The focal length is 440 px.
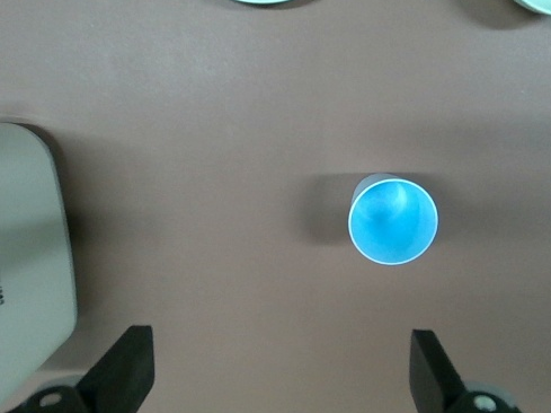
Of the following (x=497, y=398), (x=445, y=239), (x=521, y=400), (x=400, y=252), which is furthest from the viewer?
(x=521, y=400)

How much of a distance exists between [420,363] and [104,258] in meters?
0.433

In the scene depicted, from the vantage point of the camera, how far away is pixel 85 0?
1.406 ft

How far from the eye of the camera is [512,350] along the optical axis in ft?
1.571

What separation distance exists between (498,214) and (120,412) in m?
0.419

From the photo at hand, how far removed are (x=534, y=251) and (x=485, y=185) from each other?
0.093 meters

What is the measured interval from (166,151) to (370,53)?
9.02 inches

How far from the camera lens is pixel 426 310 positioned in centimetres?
47.7

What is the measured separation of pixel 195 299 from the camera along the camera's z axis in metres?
0.502

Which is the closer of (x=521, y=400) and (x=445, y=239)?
(x=445, y=239)

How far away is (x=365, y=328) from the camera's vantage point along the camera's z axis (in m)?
0.490

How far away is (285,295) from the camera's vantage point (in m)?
0.489

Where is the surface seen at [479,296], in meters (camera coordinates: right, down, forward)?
(0.224, 0.098, 0.466)

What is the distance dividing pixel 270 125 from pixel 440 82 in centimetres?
17.3

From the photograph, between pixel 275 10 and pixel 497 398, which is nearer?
pixel 497 398

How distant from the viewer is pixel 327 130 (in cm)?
43.7

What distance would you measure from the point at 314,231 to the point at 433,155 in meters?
0.146

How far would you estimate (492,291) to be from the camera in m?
0.463

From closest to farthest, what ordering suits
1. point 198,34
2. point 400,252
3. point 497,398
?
point 497,398
point 400,252
point 198,34

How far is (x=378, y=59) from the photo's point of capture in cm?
41.3

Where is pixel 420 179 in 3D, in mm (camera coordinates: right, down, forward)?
(150, -27, 440)

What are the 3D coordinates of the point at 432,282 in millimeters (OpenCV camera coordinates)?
(171, 83, 468)

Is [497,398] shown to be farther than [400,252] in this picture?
No
